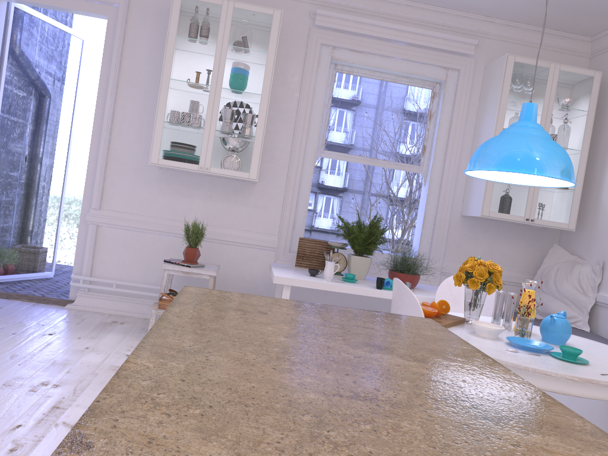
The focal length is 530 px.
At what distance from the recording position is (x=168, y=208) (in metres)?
4.35

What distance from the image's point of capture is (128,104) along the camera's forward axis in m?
4.28

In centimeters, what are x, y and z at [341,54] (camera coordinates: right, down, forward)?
(32, -147, 447)

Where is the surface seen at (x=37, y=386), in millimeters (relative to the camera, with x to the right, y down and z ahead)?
(-1337, 793, 2638)

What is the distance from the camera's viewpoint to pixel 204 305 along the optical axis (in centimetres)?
113

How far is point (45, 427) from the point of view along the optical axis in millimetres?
2233

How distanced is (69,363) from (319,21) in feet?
10.3

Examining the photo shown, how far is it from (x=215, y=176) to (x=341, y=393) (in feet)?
12.5

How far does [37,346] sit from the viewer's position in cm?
323

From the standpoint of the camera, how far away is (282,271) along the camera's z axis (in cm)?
374

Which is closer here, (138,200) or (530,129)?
(530,129)

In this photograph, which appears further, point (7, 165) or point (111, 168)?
point (7, 165)

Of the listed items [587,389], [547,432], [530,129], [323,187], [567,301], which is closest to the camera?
[547,432]

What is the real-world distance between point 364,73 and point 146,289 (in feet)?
8.58

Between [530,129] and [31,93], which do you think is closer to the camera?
[530,129]

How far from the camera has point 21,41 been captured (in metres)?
4.54

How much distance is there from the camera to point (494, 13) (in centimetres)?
438

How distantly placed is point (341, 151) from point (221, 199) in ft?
3.73

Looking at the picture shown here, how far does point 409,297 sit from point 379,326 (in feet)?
3.31

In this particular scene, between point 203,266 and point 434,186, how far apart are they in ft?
6.90

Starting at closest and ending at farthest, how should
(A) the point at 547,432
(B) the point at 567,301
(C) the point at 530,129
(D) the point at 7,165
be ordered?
(A) the point at 547,432
(C) the point at 530,129
(B) the point at 567,301
(D) the point at 7,165

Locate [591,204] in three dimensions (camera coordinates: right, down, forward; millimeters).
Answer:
(2375, -194, 4347)

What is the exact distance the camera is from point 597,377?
1.95m
